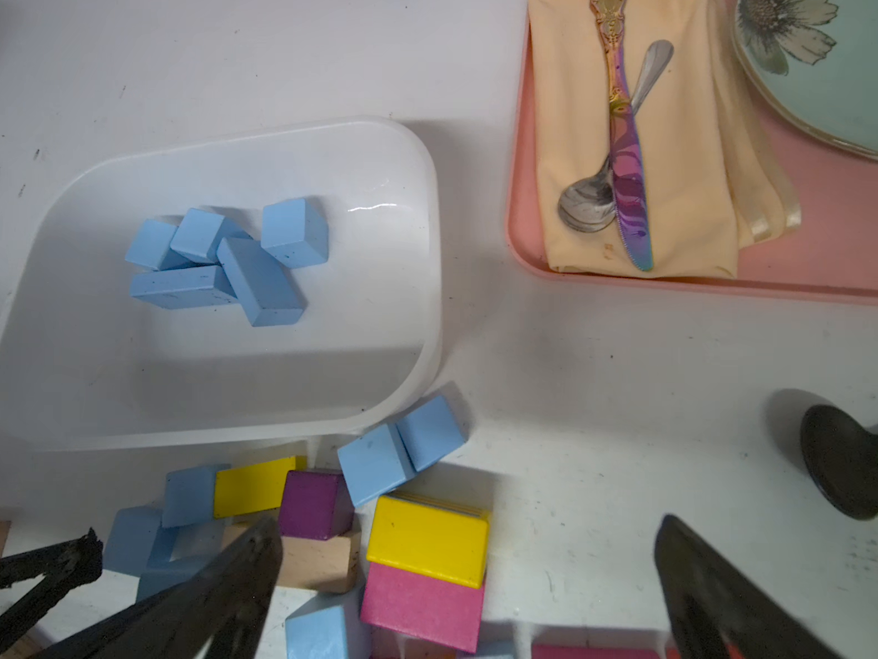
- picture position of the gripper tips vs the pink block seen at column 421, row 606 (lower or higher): higher
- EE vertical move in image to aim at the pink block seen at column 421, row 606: down
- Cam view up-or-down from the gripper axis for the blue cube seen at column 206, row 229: up
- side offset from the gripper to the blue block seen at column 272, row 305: left 12.2 centimeters
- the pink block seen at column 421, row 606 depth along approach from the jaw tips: 4.4 centimeters
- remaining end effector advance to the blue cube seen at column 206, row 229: 18.3 centimeters
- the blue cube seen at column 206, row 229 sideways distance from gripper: left 17.5 centimeters
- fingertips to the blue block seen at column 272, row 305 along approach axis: 14.8 centimeters
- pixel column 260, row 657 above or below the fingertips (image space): below
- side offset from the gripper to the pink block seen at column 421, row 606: left 2.4 centimeters
